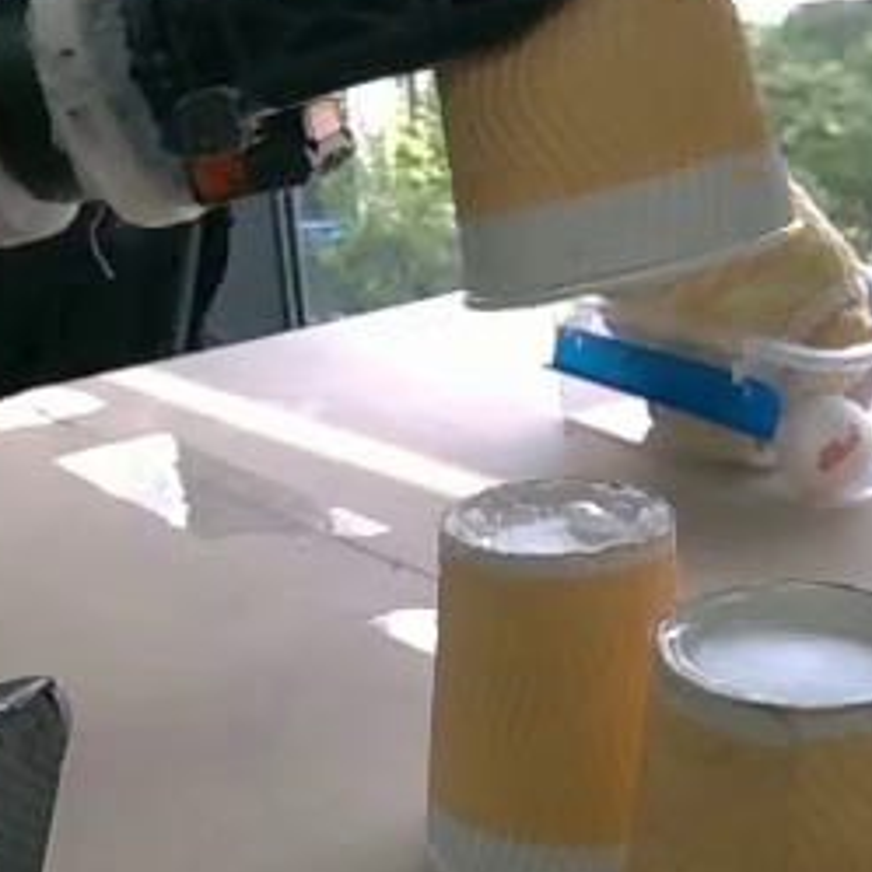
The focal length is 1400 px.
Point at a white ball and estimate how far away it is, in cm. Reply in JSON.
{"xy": [828, 450], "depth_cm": 54.3}
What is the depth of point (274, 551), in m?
0.548
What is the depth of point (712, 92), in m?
0.284
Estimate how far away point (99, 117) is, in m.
0.296
